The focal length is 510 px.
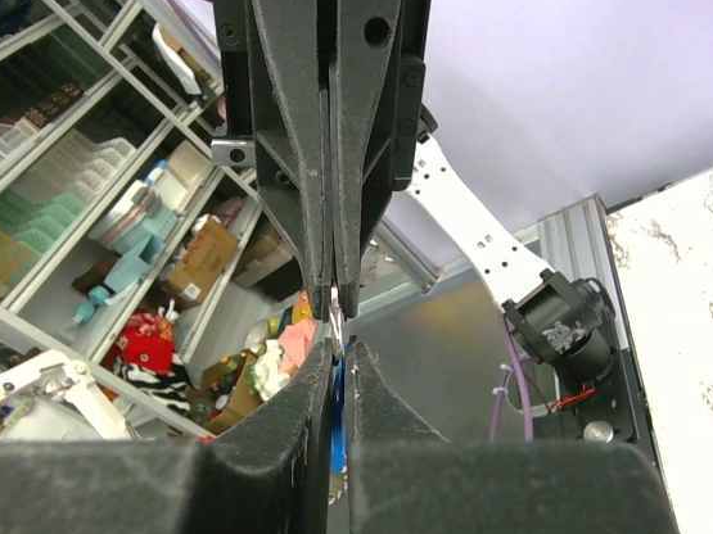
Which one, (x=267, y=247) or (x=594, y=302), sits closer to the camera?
(x=594, y=302)

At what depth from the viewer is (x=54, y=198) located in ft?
7.00

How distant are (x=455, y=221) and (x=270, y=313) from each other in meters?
2.59

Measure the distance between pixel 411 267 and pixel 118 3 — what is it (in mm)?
2530

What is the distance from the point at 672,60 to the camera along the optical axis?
0.60 m

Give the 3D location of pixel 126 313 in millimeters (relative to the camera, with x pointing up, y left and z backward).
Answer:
(-188, 916, -2008)

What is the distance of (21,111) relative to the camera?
2.15 metres

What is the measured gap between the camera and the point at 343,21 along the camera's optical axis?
0.462 ft

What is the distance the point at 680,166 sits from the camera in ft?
2.26

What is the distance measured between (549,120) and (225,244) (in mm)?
2088

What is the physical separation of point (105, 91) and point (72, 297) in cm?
96.8

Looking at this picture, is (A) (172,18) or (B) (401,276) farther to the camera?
(B) (401,276)

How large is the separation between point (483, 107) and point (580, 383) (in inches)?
14.92

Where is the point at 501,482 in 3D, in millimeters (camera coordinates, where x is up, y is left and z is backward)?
(-14, -9, -31)

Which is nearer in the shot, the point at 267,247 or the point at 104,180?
the point at 104,180

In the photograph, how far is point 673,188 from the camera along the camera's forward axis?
65.7 cm

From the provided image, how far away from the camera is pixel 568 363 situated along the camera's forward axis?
1.715ft

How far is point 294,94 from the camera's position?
14.2cm

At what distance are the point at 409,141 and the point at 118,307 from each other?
84.01 inches

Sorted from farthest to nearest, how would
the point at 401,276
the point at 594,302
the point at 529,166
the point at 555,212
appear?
1. the point at 401,276
2. the point at 555,212
3. the point at 529,166
4. the point at 594,302

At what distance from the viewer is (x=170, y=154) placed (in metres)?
2.65

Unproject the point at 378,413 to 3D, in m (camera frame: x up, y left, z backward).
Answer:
(-0.026, -0.004, -0.089)

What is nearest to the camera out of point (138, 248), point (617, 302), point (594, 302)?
point (594, 302)
